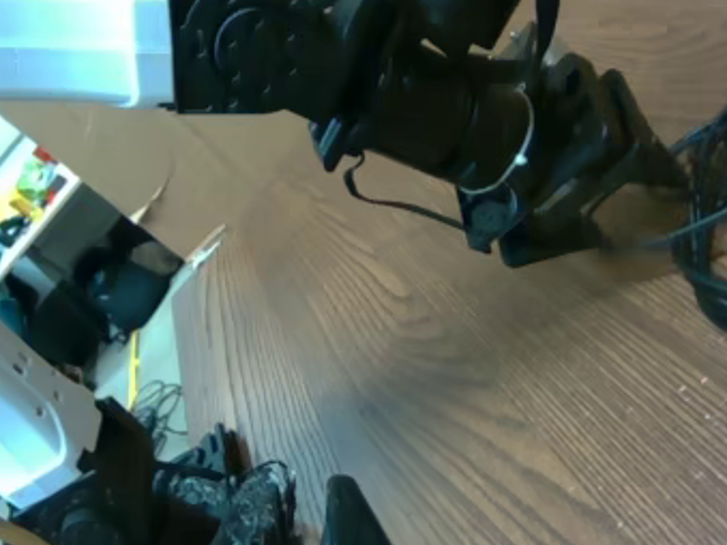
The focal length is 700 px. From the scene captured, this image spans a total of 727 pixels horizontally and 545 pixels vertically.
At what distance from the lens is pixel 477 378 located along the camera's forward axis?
1.489ft

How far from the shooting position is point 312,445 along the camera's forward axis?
53.1cm

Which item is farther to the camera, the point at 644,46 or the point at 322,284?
the point at 322,284

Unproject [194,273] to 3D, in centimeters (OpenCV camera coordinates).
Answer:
(-23.6, 0.1, 95.6)

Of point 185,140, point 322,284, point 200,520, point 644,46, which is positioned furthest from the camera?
point 185,140

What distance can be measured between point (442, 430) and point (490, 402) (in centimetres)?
3.6

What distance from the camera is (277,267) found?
0.770 m

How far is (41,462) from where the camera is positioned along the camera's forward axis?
0.390 m

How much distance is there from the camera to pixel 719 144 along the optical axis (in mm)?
407

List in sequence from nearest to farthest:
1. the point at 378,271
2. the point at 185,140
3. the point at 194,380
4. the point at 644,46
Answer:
the point at 644,46 < the point at 378,271 < the point at 194,380 < the point at 185,140

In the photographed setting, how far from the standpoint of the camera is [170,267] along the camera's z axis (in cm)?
355.6

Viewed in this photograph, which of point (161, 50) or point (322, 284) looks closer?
point (161, 50)

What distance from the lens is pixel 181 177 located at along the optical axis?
93.1 cm

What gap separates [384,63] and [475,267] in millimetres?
254

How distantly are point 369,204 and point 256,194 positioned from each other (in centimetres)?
31.4

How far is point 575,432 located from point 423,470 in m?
0.103

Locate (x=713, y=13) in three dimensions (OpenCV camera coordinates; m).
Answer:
(0.250, -0.186, 0.509)

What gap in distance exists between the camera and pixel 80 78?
279 mm

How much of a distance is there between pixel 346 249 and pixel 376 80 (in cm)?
38.6

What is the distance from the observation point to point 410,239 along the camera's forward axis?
610 mm

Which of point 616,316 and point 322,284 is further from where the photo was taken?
point 322,284

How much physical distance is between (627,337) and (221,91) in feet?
0.835

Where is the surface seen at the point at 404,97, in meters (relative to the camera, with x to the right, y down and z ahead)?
(0.017, -0.077, 0.305)
